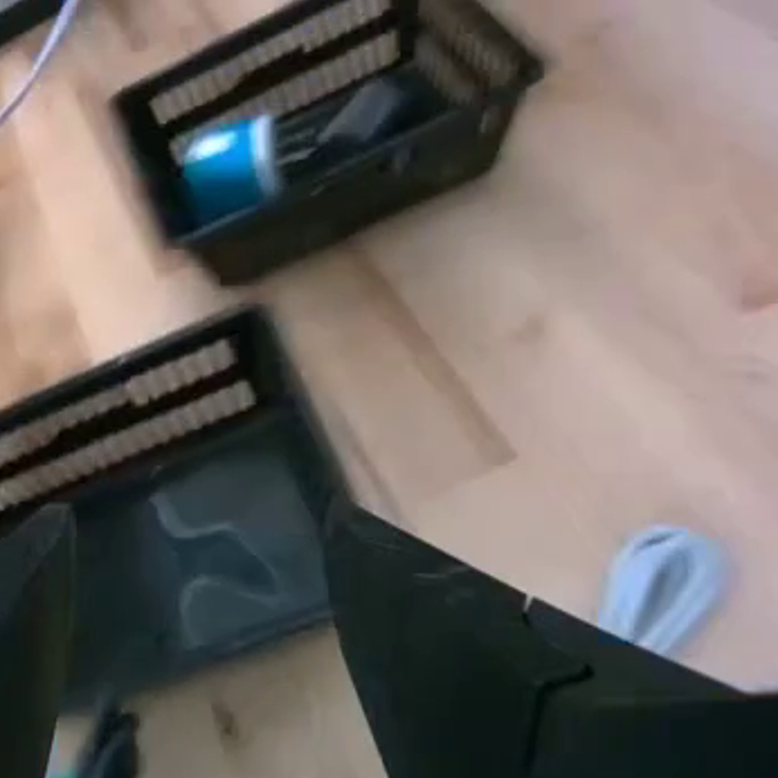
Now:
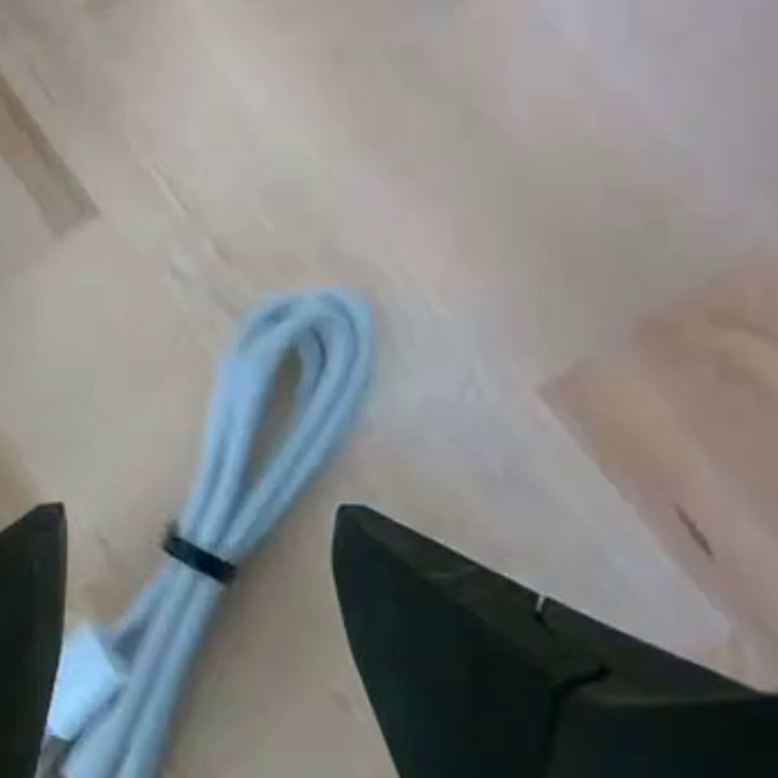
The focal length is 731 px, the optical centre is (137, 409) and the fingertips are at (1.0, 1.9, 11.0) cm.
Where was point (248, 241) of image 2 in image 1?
[630, 496]
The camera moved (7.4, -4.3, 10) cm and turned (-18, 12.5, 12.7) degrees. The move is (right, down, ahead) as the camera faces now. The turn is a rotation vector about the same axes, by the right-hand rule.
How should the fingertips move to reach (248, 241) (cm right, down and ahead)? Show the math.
Match in image 1: (630, 496)
Lens distortion: small
Without the rotation = (630, 496) rotated by (18, -12.5, -12.7) degrees = (419, 182)
Shift in x = 419 - 248 = 171 px
Pixels from centre = 419 - 137 = 282 px
Depth = (focal length × move right - pixels from centre × move ahead) / shift = (731 × 7.4 - 282 × 10) / 171 = (5409.4 - 2820) / 171 = 2589.4 / 171 = 15.1 cm
Right of the camera = (x - centre x) × depth / focal length = (248 - 137) × 15.1 / 731 = 2.3 cm
Down from the camera = (y - centre y) × depth / focal length = (241 - 409) × 15.1 / 731 = -3.5 cm
From the fingertips = (right, down, depth) - fingertips = (2.3, -3.5, 15.1) - (1.0, 1.9, 11.0) = (1.3, -5.4, 4.1) cm
Is that point where the fingertips would close? no
